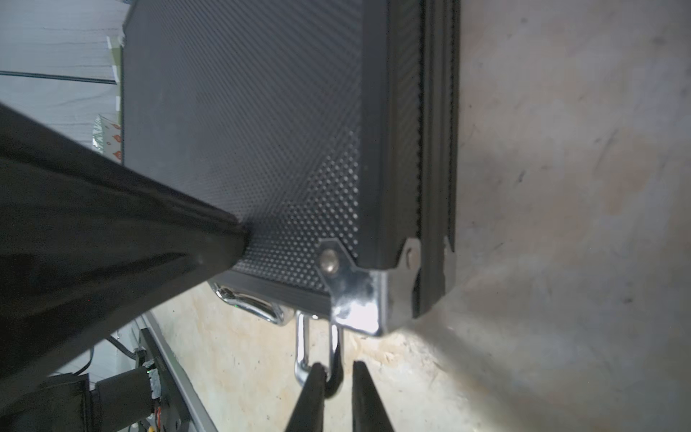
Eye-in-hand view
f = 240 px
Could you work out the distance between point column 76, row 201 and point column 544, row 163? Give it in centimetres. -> 12.8 cm
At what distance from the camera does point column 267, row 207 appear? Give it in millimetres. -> 83 mm
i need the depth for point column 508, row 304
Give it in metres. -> 0.090 m
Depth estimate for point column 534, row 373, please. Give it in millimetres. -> 85 mm
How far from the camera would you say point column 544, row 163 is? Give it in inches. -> 3.2 in
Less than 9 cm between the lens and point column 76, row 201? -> yes
